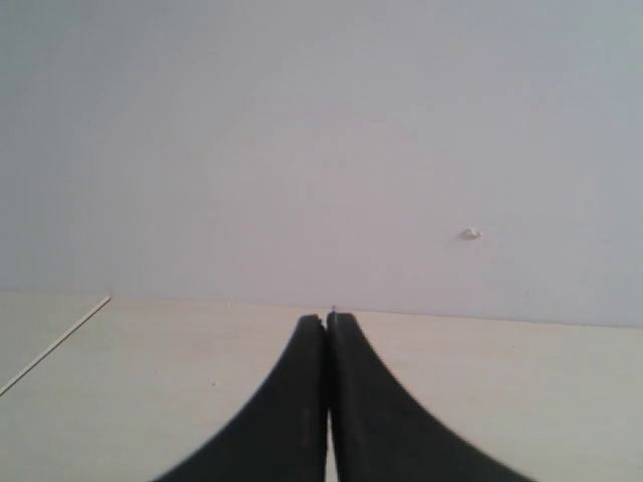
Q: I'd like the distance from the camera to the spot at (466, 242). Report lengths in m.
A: About 0.670 m.
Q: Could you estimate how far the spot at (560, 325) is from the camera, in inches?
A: About 27.3 in.
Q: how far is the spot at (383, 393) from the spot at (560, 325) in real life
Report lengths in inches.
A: About 27.7 in.
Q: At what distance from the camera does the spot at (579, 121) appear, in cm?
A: About 60.1 cm.
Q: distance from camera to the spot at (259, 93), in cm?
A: About 62.7 cm.
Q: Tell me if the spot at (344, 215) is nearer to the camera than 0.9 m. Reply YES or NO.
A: YES.
